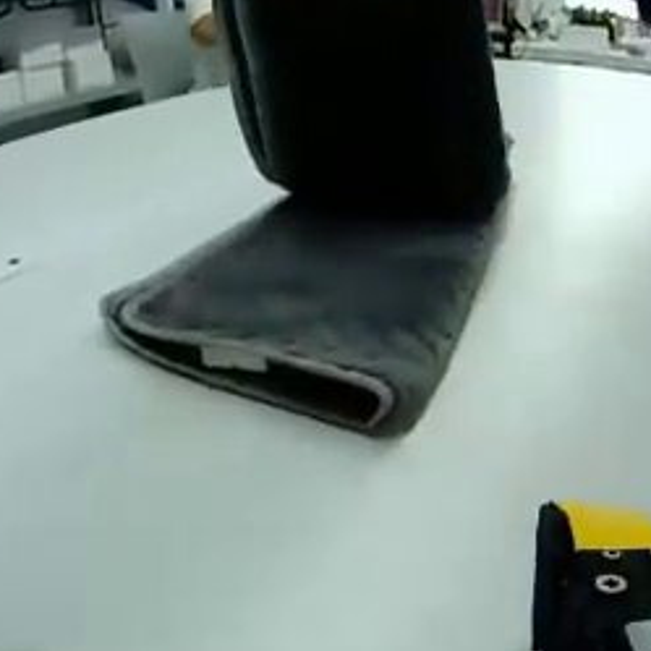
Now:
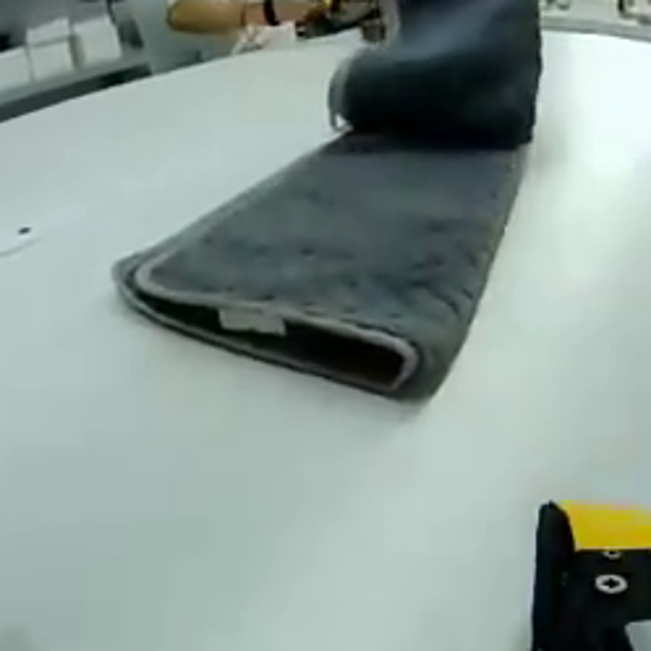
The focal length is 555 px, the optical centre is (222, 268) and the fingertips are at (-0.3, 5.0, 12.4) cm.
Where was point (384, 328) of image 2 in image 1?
[361, 369]
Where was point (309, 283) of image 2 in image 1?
[290, 322]
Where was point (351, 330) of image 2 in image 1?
[329, 370]
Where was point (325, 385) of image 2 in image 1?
[304, 422]
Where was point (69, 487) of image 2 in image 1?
[57, 511]
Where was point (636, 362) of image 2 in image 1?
[614, 397]
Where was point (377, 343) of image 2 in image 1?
[355, 383]
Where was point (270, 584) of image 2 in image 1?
[251, 609]
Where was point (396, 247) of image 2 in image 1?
[375, 287]
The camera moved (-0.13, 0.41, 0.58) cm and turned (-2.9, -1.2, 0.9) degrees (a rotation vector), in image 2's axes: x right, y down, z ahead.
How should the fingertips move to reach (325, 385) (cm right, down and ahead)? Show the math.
Same point in image 1: (304, 422)
Lens distortion: small
Without the rotation = (304, 422) rotated by (2.9, 1.2, -0.9) degrees = (317, 391)
Shift in x = 317 - 325 = -8 px, too small to triangulate
Estimated depth ≈ 20.7 cm
Right of the camera ≈ 4.0 cm
Down from the camera ≈ 4.5 cm
Offset = (right, down, depth) - fingertips = (4.0, 4.5, 20.7) - (-0.3, 5.0, 12.4) = (4.3, -0.5, 8.3) cm
Between the fingers? no
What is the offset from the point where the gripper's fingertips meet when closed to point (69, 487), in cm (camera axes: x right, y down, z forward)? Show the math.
Same point in image 1: (57, 511)
Lens distortion: too large to triangulate
Estimated depth ≈ 17.5 cm
Right of the camera ≈ -5.2 cm
Down from the camera ≈ 7.5 cm
Offset = (right, down, depth) - fingertips = (-5.2, 7.5, 17.5) - (-0.3, 5.0, 12.4) = (-4.9, 2.5, 5.1) cm
Between the fingers? no
